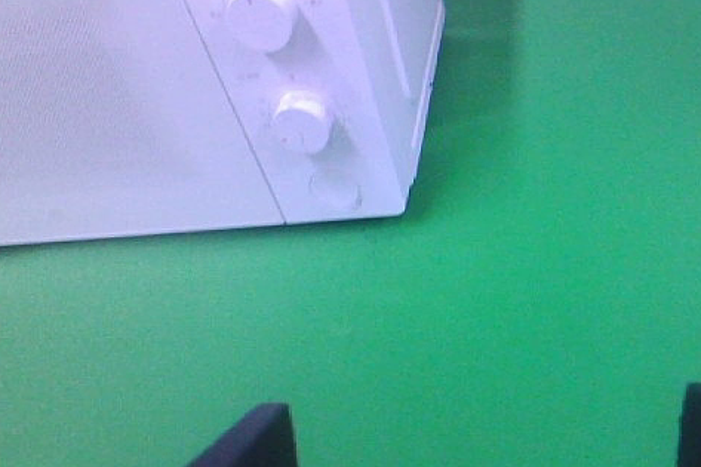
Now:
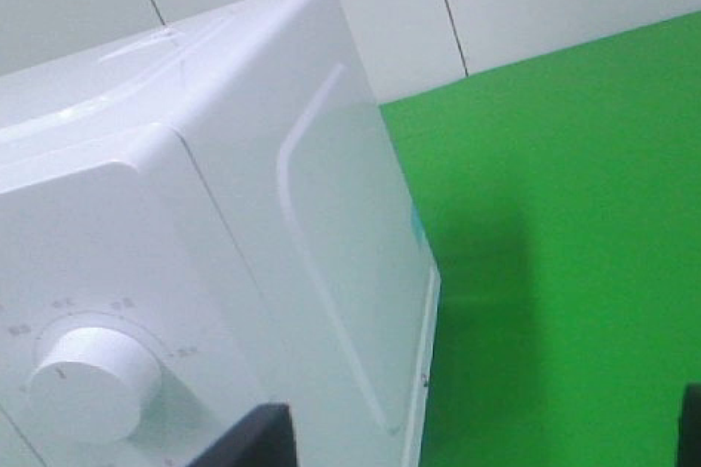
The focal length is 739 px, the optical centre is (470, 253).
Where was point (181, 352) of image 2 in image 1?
[312, 2]
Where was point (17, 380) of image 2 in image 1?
[208, 7]
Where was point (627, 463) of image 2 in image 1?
[564, 142]
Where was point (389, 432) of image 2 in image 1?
[409, 102]
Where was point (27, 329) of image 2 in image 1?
out of view
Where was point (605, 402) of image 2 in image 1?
[556, 107]
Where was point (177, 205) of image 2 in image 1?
out of view
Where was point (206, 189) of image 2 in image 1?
out of view
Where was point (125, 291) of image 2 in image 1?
out of view
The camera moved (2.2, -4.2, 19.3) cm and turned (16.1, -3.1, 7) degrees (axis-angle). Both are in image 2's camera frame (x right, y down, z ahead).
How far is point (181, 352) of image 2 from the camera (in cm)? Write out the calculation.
In image 1: (312, 2)
Lens distortion: small
Corrected for the turn = (312, 2) rotated by (-16.1, 3.1, -7) degrees = (345, 237)
Disparity in x = 345 − 181 = 164 px
Pixels from centre = 345 − 470 = -125 px
Depth = (focal length × move right − pixels from centre × move ahead) / disparity = (739 × 2.2 − (-125) × 19.3) / 164 = (1625.8 − (-2412.5)) / 164 = 4038.3 / 164 = 24.6 cm
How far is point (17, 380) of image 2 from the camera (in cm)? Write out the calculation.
In image 1: (208, 7)
Lens distortion: small
Corrected for the turn = (208, 7) rotated by (-16.1, 3.1, -7) degrees = (249, 254)
Disparity in x = 249 − 17 = 232 px
Pixels from centre = 249 − 470 = -221 px
Depth = (focal length × move right − pixels from centre × move ahead) / disparity = (739 × 2.2 − (-221) × 19.3) / 232 = (1625.8 − (-4265.3)) / 232 = 5891.1 / 232 = 25.4 cm
